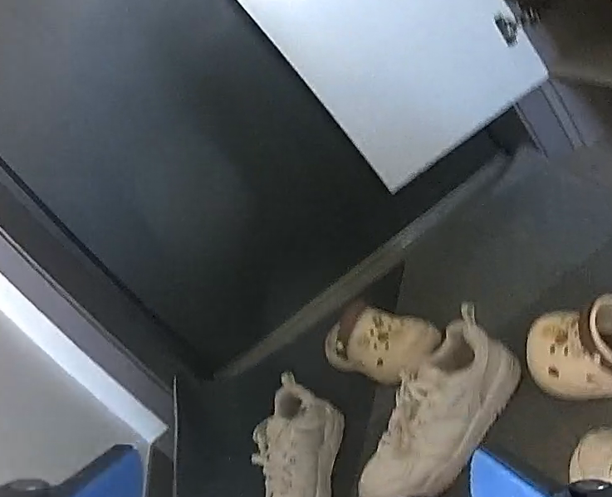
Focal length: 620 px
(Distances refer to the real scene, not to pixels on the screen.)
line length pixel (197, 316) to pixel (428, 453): 30in
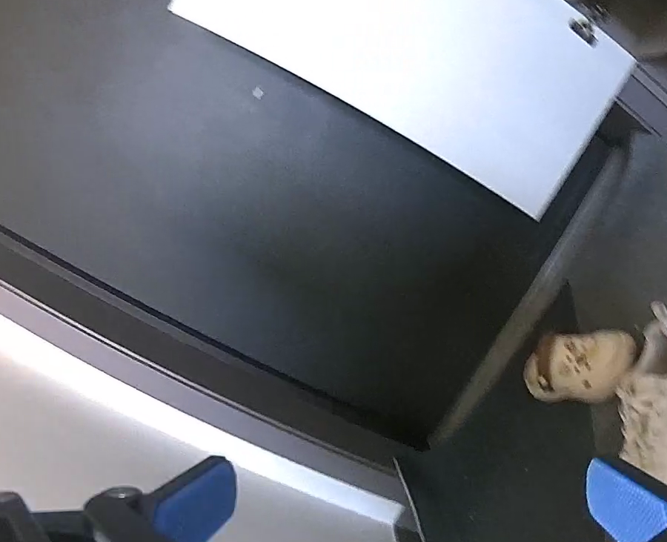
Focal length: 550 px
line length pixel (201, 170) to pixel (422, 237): 19in
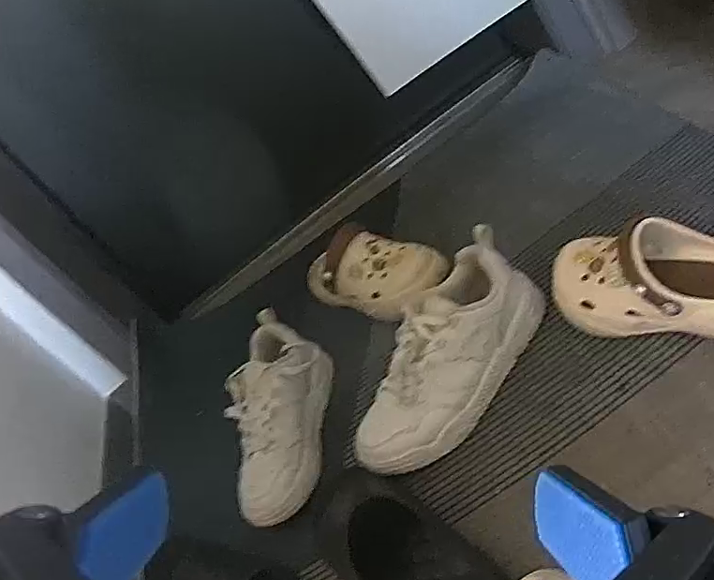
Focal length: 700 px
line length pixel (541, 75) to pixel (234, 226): 25in
